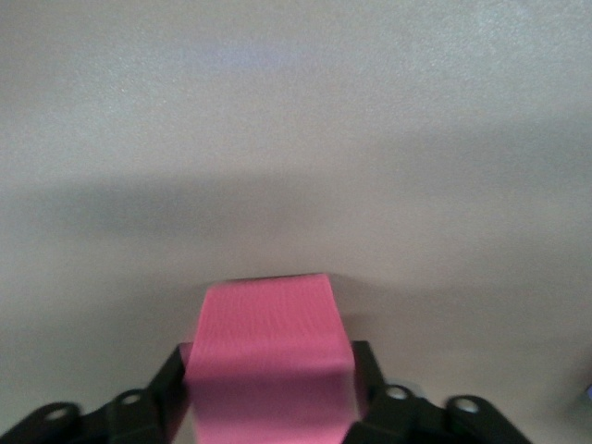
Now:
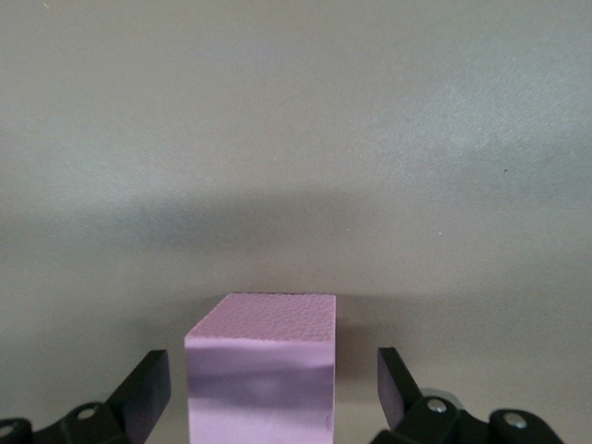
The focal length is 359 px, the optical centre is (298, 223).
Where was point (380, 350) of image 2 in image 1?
on the gripper
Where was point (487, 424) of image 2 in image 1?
on the gripper
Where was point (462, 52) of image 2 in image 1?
out of view
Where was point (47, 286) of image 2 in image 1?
out of view
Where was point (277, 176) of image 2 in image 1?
out of view
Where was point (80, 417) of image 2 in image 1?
on the gripper
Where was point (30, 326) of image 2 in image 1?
out of view
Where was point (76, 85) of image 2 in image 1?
out of view
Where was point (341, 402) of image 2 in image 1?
out of view
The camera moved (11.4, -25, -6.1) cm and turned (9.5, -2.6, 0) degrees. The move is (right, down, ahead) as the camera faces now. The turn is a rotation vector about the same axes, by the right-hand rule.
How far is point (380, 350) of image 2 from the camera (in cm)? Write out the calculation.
In image 1: it moves with the camera, so can't triangulate
Estimated depth ≈ 14.5 cm
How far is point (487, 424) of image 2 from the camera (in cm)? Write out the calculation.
In image 1: it moves with the camera, so can't triangulate
Estimated depth ≈ 10.3 cm
